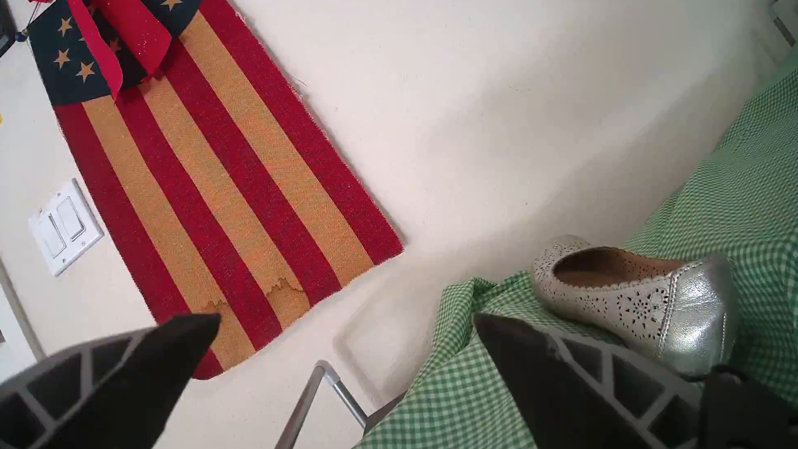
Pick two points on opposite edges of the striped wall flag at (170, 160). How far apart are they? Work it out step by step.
Real size ≈ 33.6 cm
Edge pixels: (99, 212), (284, 79)
Size in the image = sqrt((284 - 99)^2 + (212 - 79)^2) = 228 px
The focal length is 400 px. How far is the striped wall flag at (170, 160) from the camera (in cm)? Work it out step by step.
Depth = focal length * real size / size in the image = 400 * 33.6 / 228 = 58.9 cm
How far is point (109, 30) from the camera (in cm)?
59.7
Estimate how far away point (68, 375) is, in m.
0.069
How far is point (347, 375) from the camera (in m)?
0.515
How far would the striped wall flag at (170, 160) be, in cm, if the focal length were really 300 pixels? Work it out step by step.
Depth = focal length * real size / size in the image = 300 * 33.6 / 228 = 44.2 cm
